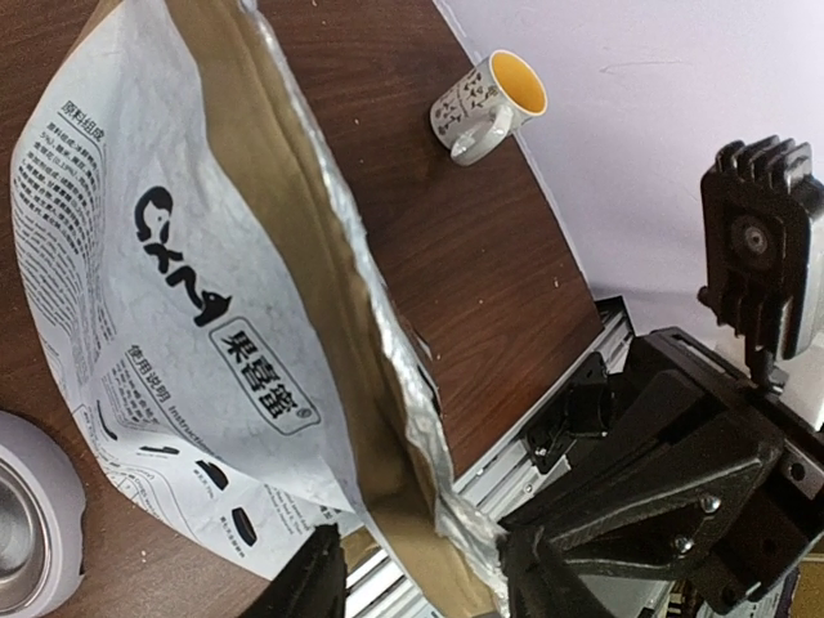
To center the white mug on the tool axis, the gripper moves 7.6 cm to the right and 13.6 cm up.
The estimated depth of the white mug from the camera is 39.8 cm.
